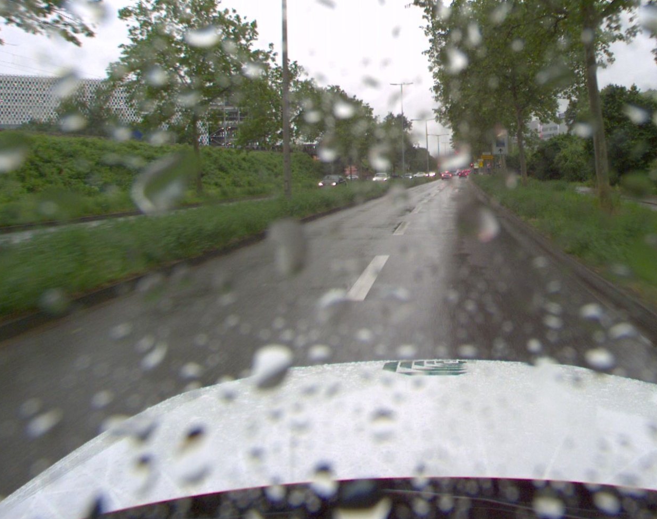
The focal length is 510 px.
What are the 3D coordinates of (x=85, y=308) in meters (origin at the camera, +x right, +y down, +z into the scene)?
(-2.68, 0.48, 6.62)

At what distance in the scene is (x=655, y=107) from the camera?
27613mm

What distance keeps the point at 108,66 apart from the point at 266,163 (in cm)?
4948

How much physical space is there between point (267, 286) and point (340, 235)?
5.17 m

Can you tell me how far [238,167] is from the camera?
2701 inches

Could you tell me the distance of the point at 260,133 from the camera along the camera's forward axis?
44.4m

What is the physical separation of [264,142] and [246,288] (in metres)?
41.3

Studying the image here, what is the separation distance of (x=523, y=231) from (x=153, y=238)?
7.66 meters

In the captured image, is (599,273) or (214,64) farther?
(214,64)

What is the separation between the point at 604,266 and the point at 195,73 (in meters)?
26.1

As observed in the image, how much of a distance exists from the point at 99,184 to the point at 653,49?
40.3 m

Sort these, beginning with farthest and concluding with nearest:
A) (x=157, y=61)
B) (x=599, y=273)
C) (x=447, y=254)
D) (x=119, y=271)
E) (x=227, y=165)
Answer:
(x=227, y=165), (x=157, y=61), (x=447, y=254), (x=119, y=271), (x=599, y=273)

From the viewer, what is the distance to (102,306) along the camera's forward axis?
6773mm

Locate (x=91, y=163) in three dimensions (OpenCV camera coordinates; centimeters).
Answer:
(-1837, -781, 4392)

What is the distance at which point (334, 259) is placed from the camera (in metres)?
9.09

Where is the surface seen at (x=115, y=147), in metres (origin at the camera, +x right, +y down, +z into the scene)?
(-18.97, -10.38, 49.72)

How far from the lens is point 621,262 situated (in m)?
5.90

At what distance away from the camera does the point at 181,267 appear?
859cm

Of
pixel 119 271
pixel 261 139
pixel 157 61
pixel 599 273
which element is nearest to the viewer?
pixel 599 273

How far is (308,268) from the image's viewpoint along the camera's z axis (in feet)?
27.1

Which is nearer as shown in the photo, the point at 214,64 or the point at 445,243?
the point at 445,243

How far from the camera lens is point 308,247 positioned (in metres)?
10.5

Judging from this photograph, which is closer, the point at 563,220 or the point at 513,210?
the point at 563,220
